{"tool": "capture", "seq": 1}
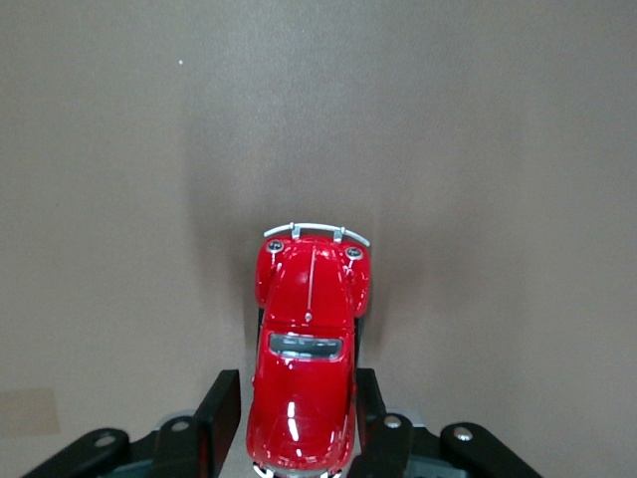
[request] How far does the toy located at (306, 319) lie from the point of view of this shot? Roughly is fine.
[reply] roughly 14 cm
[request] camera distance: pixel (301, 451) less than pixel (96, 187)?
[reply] yes
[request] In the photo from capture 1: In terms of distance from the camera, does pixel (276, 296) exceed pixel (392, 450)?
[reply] yes
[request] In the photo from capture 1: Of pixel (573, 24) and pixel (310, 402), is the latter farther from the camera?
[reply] no
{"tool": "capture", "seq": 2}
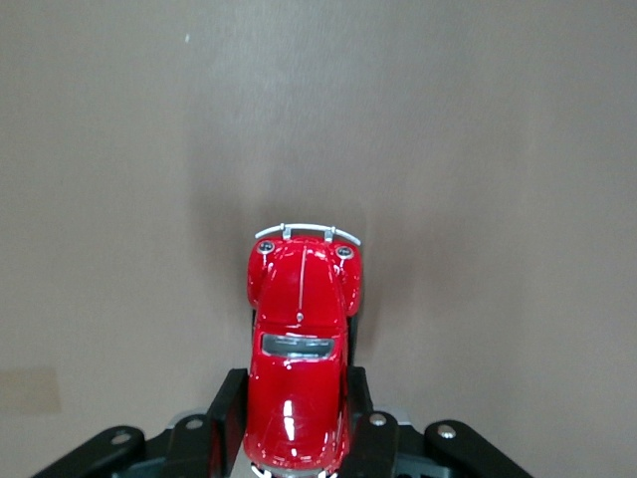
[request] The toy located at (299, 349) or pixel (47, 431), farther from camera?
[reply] pixel (47, 431)
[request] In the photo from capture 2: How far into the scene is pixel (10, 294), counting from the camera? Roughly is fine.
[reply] roughly 17 cm
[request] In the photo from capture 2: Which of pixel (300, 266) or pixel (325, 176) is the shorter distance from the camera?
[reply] pixel (300, 266)
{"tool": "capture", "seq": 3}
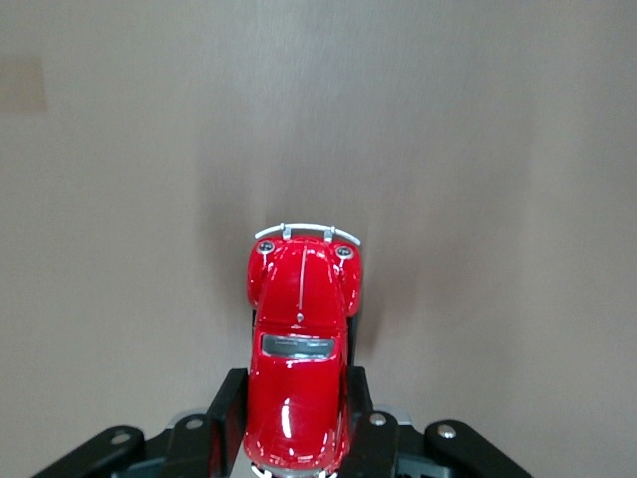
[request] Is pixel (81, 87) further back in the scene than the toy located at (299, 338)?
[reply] yes
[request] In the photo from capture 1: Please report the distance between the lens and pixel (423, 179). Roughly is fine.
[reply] roughly 16 cm
